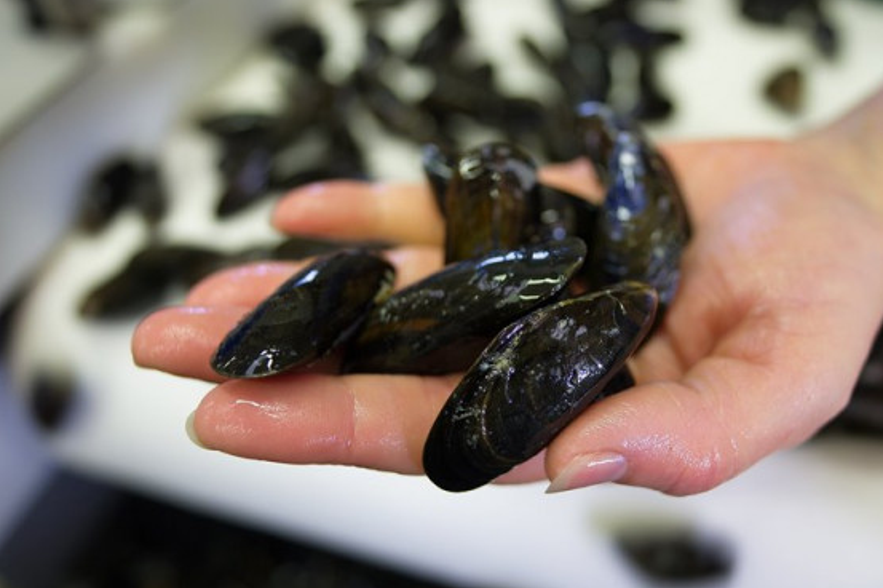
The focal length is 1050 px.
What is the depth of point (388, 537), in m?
0.320
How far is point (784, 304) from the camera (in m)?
0.233
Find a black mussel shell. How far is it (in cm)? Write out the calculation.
Position in the image: (462, 309)
Edge pixels: (344, 369), (583, 248)
Apparent span = sqrt((583 - 344)^2 + (369 - 248)^2) = 268 px
Real span: about 5.8 cm
Depth = focal length * real span / apparent span = 1050 * 5.8 / 268 = 22.7 cm
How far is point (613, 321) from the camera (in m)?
0.214
